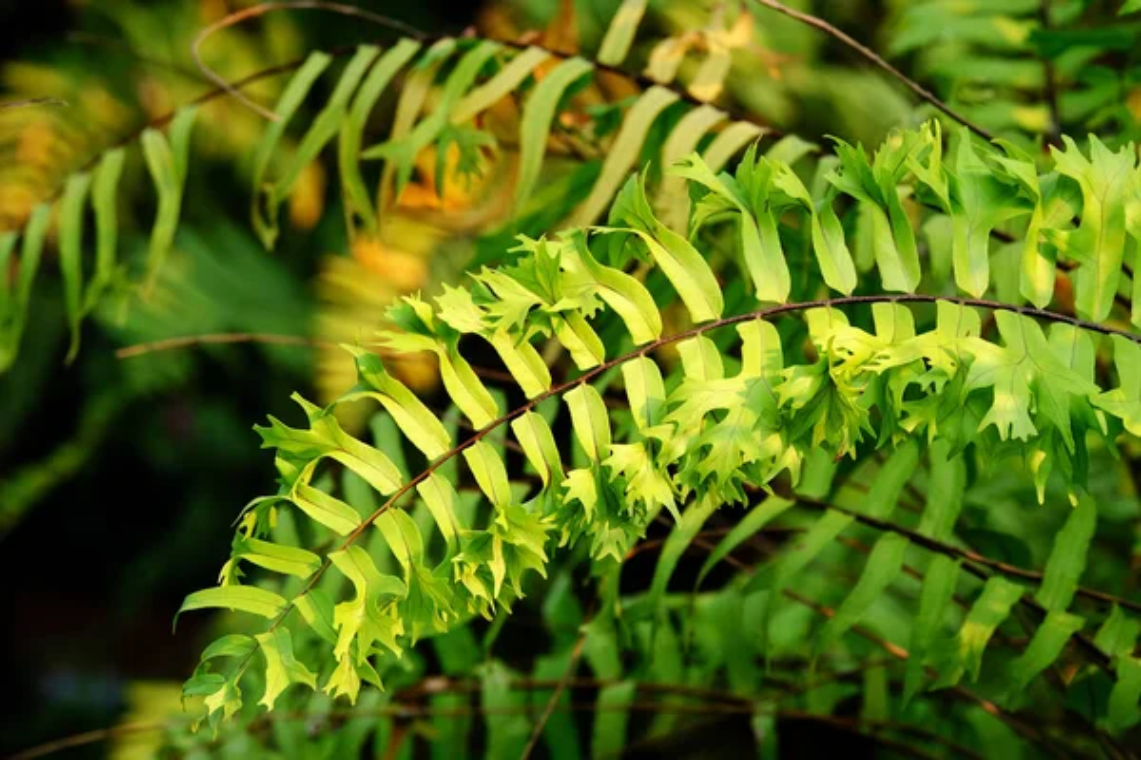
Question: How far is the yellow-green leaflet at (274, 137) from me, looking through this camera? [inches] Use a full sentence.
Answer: The estimated depth of the yellow-green leaflet at (274, 137) from the camera is 26.8 inches.

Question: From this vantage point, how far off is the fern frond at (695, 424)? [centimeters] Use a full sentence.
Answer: The fern frond at (695, 424) appears at a camera distance of 47.9 centimeters.

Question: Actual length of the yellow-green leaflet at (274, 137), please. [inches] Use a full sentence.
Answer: At its longest, the yellow-green leaflet at (274, 137) measures roughly 2.7 inches.

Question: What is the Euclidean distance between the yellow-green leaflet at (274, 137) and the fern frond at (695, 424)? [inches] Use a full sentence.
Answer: The estimated distance from the fern frond at (695, 424) to the yellow-green leaflet at (274, 137) is 10.5 inches.

